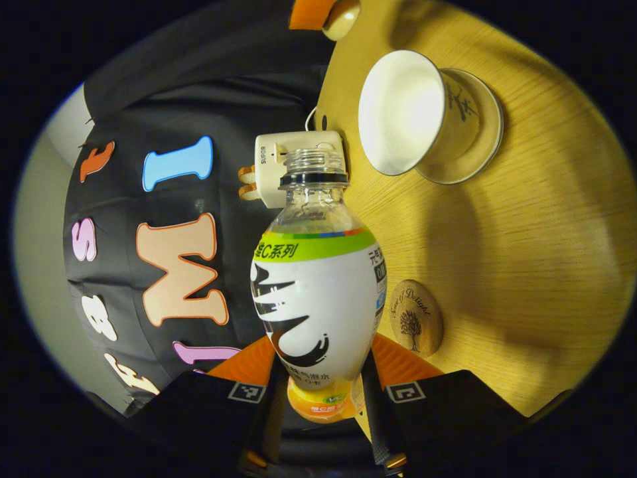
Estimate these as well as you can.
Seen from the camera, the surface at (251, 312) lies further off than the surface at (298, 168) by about fifty-eight centimetres.
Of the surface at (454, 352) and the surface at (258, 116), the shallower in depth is the surface at (454, 352).
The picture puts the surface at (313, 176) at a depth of nine centimetres.
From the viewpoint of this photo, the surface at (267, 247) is nine centimetres away.
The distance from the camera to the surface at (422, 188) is nineteen centimetres.
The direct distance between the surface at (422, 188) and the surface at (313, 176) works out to fifteen centimetres.
